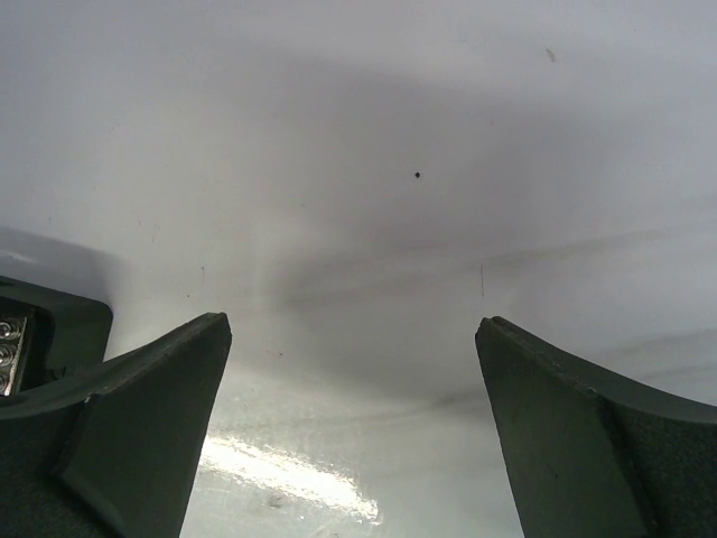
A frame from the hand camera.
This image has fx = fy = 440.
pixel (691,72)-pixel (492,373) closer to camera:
Pixel (492,373).
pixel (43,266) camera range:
7.3 inches.
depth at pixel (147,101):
7.2 inches.
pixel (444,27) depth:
7.0 inches.
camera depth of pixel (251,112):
7.1 inches.
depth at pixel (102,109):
7.3 inches.
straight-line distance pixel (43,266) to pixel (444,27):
7.7 inches.
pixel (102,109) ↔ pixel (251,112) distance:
2.5 inches.
